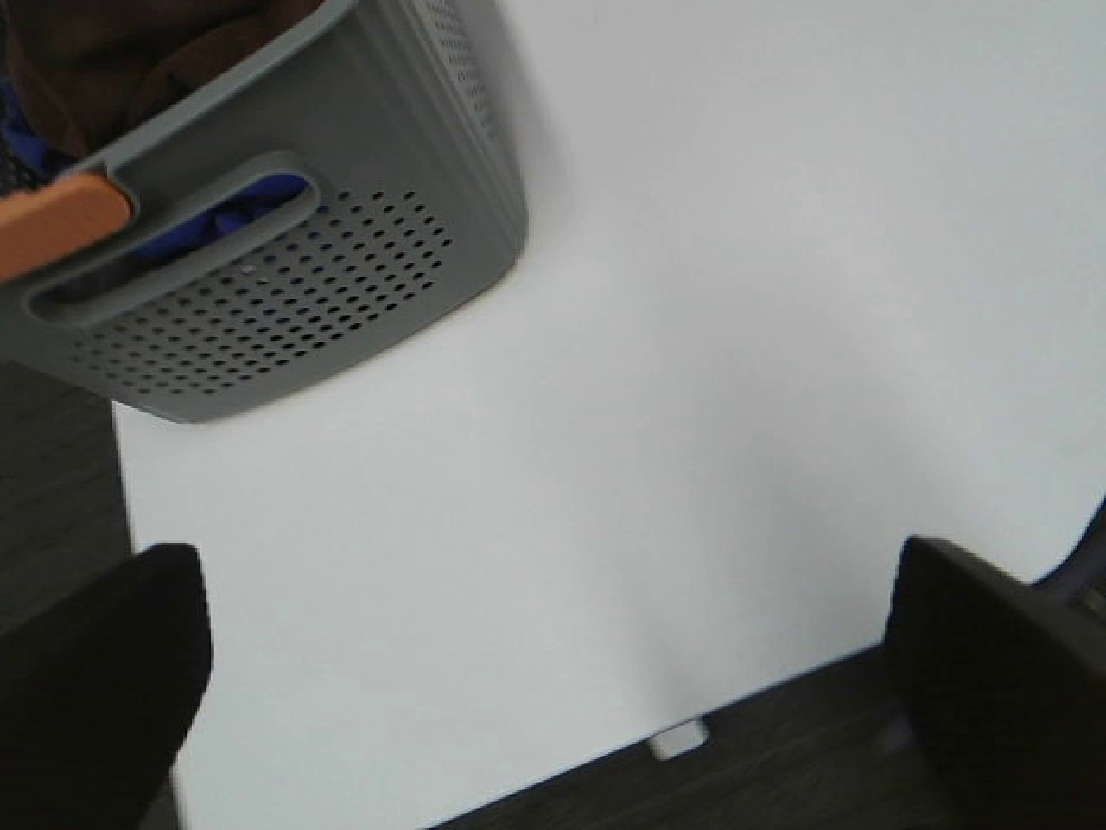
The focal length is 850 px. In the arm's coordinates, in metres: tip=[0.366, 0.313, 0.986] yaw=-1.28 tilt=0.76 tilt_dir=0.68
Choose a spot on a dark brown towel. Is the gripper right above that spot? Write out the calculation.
Dark brown towel: pixel (104, 59)
Where the gripper would land: (744, 648)
Error right in the image ≈ -0.274 m
Error up in the image ≈ 0.268 m
Image right, in the arm's axes = (cos(yaw), sin(yaw)) = (cos(-1.28), sin(-1.28)) = (0.287, -0.958)
Image up, in the arm's axes = (-sin(yaw), cos(yaw)) = (0.958, 0.287)
Move = error right * image right + error up * image up = -0.274 * (0.287, -0.958) + 0.268 * (0.958, 0.287) = (0.178, 0.339) m
Target = tip + move = (0.366, 0.313) + (0.178, 0.339) = (0.544, 0.652) m
Length of the move = sqrt(0.178^2 + 0.339^2) = 0.383 m
Lined up (within 0.02 m)? 0.383 >= 0.02, so no
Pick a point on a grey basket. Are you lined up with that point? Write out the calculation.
Grey basket: pixel (313, 294)
Where the gripper would land: (744, 648)
Error right in the image ≈ -0.171 m
Error up in the image ≈ 0.148 m
Image right, in the arm's axes = (cos(yaw), sin(yaw)) = (cos(-1.28), sin(-1.28)) = (0.287, -0.958)
Image up, in the arm's axes = (-sin(yaw), cos(yaw)) = (0.958, 0.287)
Move = error right * image right + error up * image up = -0.171 * (0.287, -0.958) + 0.148 * (0.958, 0.287) = (0.093, 0.206) m
Target = tip + move = (0.366, 0.313) + (0.093, 0.206) = (0.459, 0.519) m
Length of the move = sqrt(0.093^2 + 0.206^2) = 0.226 m
Lined up (within 0.02 m)? 0.226 >= 0.02, so no
